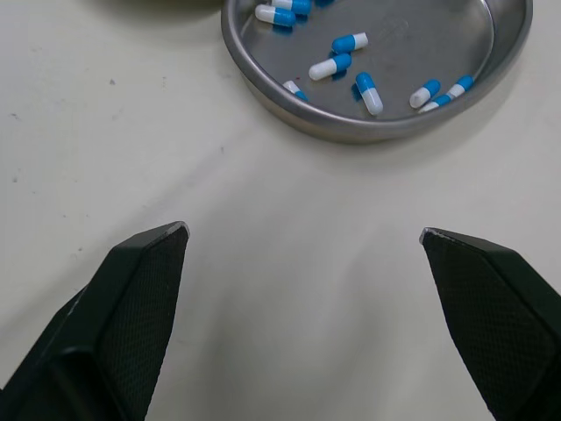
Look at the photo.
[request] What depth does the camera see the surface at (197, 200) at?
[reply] That's 0.146 m.
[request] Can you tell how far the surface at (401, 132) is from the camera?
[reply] Roughly 0.147 m.
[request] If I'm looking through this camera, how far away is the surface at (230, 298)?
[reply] I'd say 0.134 m.
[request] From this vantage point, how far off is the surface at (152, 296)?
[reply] I'd estimate 0.074 m.
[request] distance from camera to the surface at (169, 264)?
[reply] The depth is 0.086 m.
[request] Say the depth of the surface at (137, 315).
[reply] The surface at (137, 315) sits about 0.066 m away.
